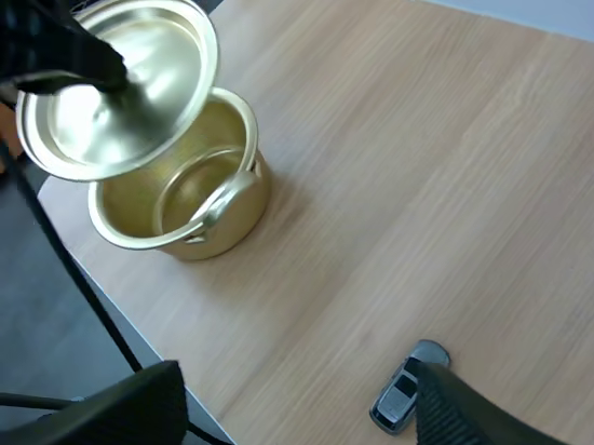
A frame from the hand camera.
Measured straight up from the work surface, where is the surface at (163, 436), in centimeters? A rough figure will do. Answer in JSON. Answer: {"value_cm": 21}
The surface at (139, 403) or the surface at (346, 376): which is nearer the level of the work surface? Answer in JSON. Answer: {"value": "surface at (346, 376)"}
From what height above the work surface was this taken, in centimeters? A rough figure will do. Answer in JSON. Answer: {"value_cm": 30}
